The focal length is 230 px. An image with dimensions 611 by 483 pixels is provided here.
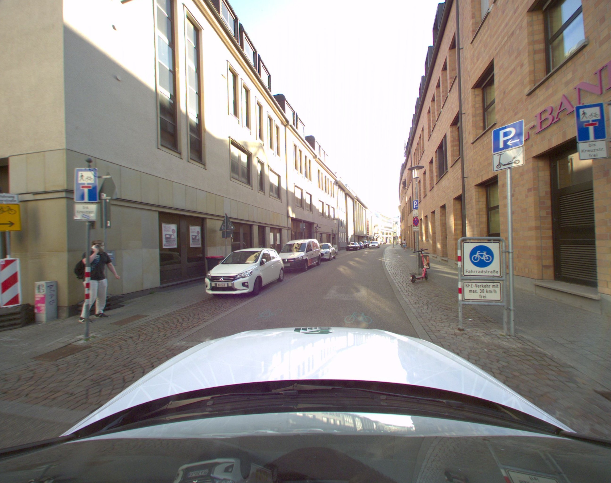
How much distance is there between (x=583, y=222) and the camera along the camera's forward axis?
16.3ft

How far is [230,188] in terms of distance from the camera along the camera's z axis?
11958 mm

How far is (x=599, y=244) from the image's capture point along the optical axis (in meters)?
4.32

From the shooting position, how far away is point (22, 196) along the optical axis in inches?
213

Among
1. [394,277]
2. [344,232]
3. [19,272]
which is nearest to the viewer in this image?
[19,272]

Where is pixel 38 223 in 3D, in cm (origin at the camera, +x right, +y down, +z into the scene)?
(-675, -41, 568)

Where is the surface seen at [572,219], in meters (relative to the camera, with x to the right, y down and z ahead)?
(6.10, -0.47, 5.30)

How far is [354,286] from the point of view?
7.68 metres

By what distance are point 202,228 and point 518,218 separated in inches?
442

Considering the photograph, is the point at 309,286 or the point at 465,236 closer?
the point at 309,286

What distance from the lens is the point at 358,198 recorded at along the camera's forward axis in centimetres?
5753

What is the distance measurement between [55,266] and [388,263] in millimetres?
14702

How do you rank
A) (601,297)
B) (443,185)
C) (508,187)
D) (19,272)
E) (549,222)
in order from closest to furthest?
1. (601,297)
2. (19,272)
3. (549,222)
4. (508,187)
5. (443,185)

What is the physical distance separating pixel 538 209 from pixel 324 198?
88.2 feet

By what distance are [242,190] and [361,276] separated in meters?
8.17

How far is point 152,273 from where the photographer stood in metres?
7.53

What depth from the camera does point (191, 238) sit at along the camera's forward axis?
942cm

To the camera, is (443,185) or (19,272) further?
(443,185)

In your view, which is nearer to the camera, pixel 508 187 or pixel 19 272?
pixel 19 272

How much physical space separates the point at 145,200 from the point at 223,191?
432 centimetres

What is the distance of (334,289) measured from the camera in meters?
7.32

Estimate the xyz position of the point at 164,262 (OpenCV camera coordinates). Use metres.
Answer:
(-5.19, 0.78, 8.18)

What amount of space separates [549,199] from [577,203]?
81cm
